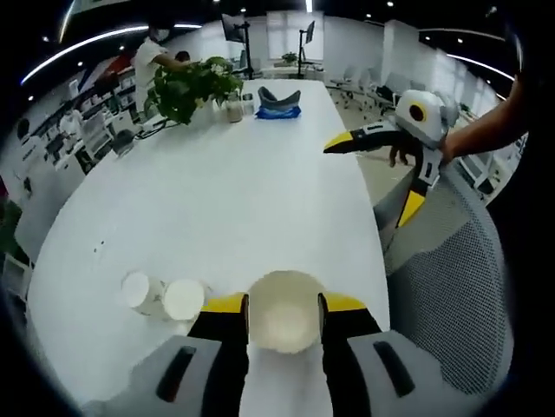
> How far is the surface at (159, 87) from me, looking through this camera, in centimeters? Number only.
42.2
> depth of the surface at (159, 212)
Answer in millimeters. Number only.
346
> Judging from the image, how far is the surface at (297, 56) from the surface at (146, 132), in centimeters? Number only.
387.5
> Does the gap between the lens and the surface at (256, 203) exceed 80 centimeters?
No.
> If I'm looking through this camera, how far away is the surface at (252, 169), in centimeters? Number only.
43.6
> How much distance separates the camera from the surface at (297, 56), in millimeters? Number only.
3019
